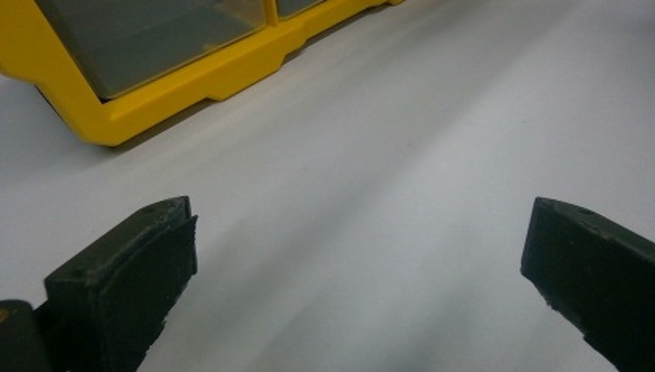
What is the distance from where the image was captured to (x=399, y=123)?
0.667ft

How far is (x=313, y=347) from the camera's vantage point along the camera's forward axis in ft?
0.405

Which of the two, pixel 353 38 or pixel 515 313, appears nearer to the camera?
pixel 515 313

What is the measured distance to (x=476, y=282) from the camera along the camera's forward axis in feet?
0.452

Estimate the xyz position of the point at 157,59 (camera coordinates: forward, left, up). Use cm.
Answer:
(18.6, 9.3, 6.9)

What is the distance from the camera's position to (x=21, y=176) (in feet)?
0.602

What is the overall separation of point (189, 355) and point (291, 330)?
0.126 ft

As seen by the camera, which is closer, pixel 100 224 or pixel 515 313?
pixel 515 313

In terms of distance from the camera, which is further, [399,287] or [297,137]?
[297,137]

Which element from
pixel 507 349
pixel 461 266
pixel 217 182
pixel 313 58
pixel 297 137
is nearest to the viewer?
pixel 507 349

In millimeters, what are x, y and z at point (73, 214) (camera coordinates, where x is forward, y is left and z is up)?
(167, 126, -14)

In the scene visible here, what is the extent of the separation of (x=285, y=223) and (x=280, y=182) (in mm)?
25

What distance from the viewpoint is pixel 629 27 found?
27.1 centimetres

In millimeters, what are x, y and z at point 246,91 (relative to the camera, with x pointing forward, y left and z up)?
(228, 55, 64)

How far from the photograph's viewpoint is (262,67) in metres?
0.227

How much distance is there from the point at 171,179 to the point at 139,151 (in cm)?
3.4

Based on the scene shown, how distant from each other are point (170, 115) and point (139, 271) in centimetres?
15.6

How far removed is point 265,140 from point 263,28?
84mm

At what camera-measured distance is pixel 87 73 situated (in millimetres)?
163

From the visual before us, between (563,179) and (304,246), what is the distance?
137 mm

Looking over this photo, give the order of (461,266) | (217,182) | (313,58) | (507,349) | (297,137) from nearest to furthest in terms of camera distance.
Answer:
(507,349) → (461,266) → (217,182) → (297,137) → (313,58)

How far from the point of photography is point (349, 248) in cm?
15.0

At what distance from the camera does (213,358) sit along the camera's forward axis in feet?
0.401
